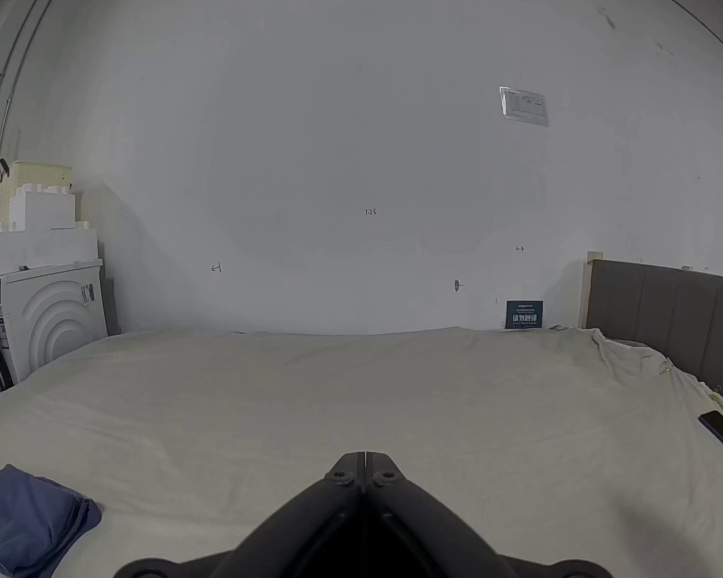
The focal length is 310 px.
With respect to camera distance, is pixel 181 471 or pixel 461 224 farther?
pixel 461 224

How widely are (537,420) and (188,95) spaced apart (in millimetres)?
1727

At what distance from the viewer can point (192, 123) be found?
1146 millimetres

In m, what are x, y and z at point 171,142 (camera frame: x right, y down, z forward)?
(-0.849, -0.683, 1.159)

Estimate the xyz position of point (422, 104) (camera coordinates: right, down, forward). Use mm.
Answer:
(240, -749, 1114)

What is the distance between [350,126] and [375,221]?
1.325 ft

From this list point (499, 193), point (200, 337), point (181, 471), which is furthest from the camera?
point (499, 193)

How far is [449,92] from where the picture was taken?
1102mm

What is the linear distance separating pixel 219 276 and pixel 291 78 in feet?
2.919

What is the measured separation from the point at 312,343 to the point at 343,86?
101.8cm

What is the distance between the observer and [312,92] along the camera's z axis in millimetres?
1120

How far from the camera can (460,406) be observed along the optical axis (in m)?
0.575

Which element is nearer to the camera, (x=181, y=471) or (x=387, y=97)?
(x=181, y=471)

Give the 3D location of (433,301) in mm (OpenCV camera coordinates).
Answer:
(284, 47, 1211)

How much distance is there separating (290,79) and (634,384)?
1579 mm

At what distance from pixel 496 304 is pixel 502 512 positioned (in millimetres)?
1003

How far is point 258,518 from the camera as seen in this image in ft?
0.972

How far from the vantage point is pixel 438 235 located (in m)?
1.180

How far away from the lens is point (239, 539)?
10.22 inches

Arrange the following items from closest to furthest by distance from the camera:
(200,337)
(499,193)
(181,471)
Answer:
(181,471)
(200,337)
(499,193)

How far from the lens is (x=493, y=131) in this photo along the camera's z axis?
1.117 m

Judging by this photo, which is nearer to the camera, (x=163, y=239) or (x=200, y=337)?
(x=200, y=337)

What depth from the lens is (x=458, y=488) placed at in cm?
35.1
